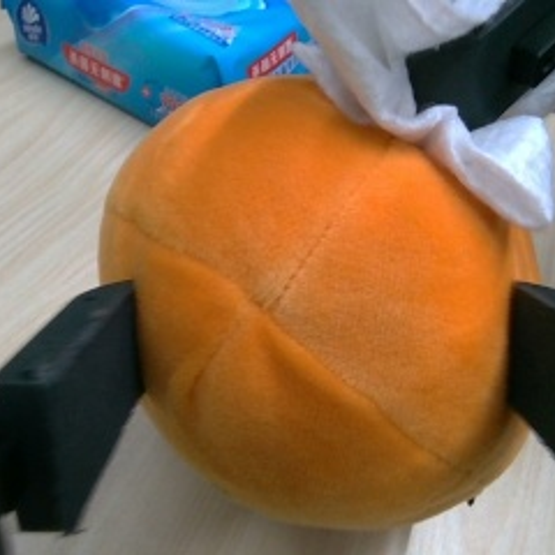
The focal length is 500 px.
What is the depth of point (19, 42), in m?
0.345
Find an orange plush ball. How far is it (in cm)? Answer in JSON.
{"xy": [322, 267], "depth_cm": 7.7}
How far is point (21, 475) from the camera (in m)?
0.064
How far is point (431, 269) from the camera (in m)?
0.079
